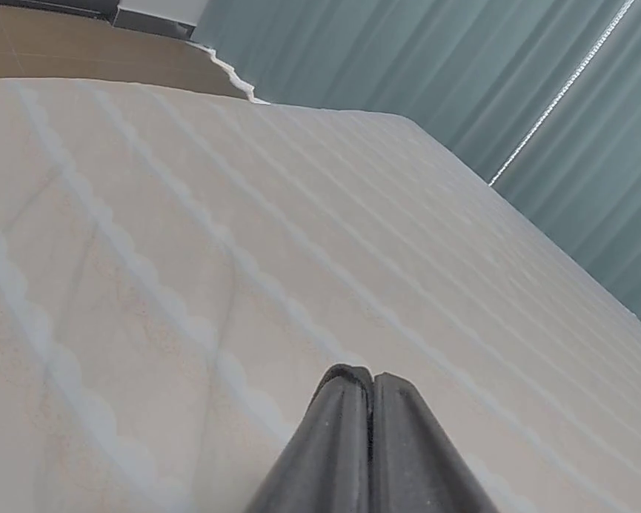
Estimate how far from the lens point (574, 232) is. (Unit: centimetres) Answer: About 117.0 centimeters.
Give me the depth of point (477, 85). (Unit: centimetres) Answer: About 118.8 centimeters.
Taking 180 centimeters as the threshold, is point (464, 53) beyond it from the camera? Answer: No.
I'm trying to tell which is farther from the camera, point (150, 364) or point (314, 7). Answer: Point (314, 7).
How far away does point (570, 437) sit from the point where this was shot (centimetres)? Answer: About 33.1 centimeters.
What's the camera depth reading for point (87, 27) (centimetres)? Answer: About 131.1 centimeters.
